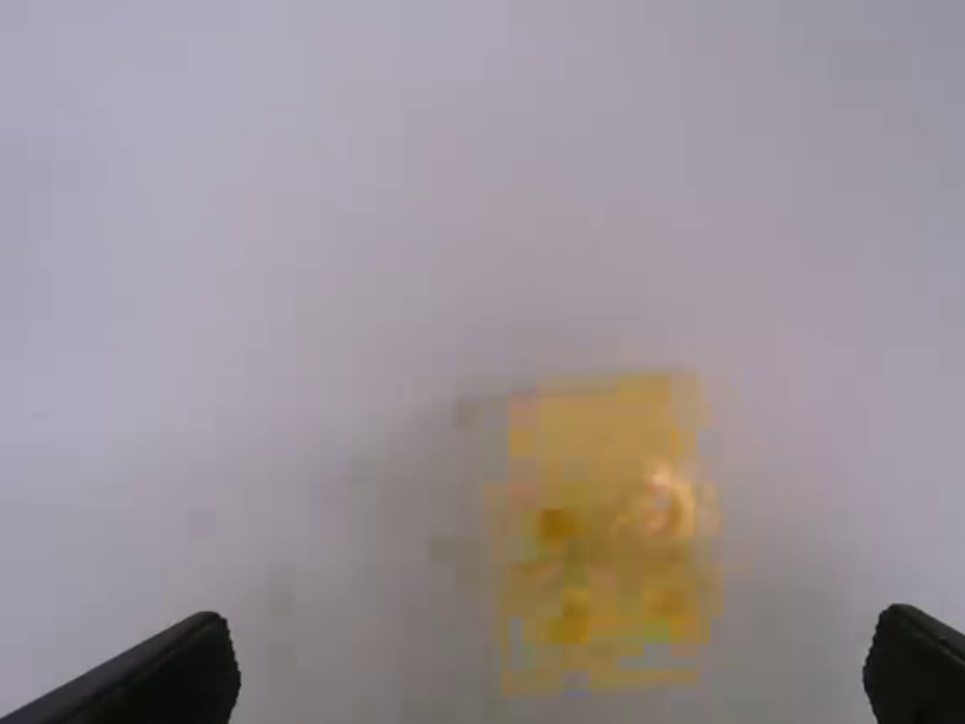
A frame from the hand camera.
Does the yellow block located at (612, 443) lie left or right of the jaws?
right
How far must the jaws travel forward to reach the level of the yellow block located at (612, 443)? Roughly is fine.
42 millimetres
